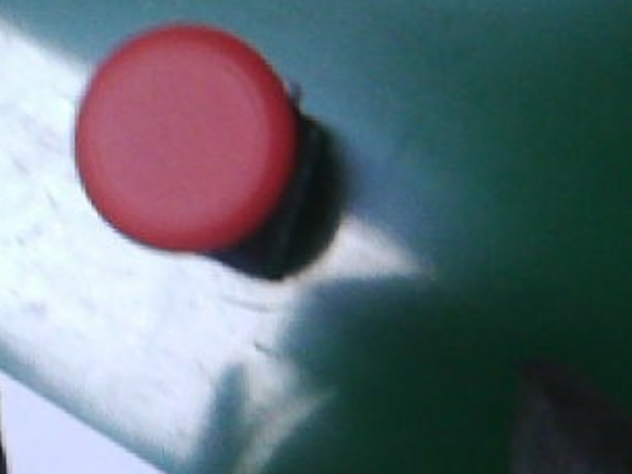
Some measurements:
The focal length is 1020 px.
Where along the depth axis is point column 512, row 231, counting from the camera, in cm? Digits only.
23.9
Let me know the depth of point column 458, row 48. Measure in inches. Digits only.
9.5
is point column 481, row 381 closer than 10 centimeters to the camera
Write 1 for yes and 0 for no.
0
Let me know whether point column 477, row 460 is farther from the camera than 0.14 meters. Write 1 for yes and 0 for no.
1
